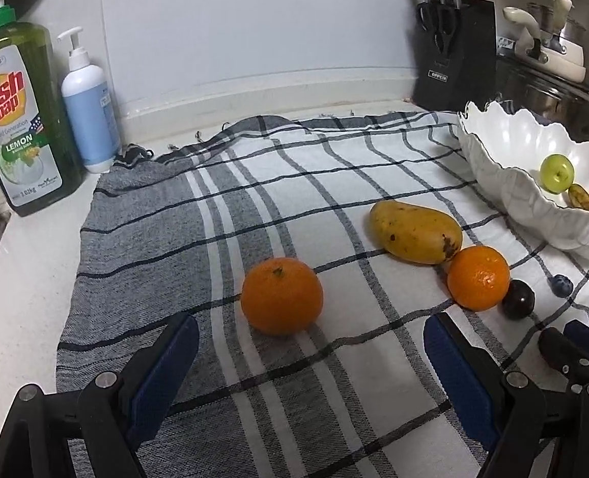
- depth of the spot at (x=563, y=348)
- By my estimate, the spot at (x=563, y=348) is 12.5 centimetres from the camera.
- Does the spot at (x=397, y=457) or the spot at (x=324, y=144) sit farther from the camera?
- As for the spot at (x=397, y=457) and the spot at (x=324, y=144), the farther away is the spot at (x=324, y=144).
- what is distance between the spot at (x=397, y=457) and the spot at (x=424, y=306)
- Measured point to point, the spot at (x=397, y=457) and the spot at (x=424, y=306) are 10.3 centimetres apart.
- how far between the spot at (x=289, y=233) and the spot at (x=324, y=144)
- The vector from the spot at (x=289, y=233) to the spot at (x=324, y=144) has a length of 16.1 centimetres.
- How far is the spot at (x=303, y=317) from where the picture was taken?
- In this image, the depth of the spot at (x=303, y=317) is roughly 16.9 centimetres.
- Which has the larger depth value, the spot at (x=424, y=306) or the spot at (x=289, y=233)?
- Of the spot at (x=424, y=306) and the spot at (x=289, y=233), the more remote from the camera is the spot at (x=289, y=233).
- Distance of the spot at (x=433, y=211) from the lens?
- Seen from the camera, the spot at (x=433, y=211) lies at a depth of 21.6 centimetres.
